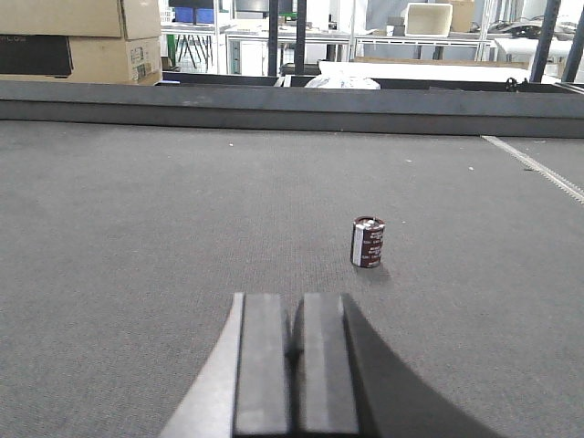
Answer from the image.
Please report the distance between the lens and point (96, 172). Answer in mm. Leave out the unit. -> 649
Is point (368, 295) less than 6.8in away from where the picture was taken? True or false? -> False.
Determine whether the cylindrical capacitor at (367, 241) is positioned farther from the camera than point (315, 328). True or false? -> True.
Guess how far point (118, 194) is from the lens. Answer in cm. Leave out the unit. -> 57.7
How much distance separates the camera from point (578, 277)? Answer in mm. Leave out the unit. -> 432
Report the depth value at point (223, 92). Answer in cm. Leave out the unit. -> 89.6
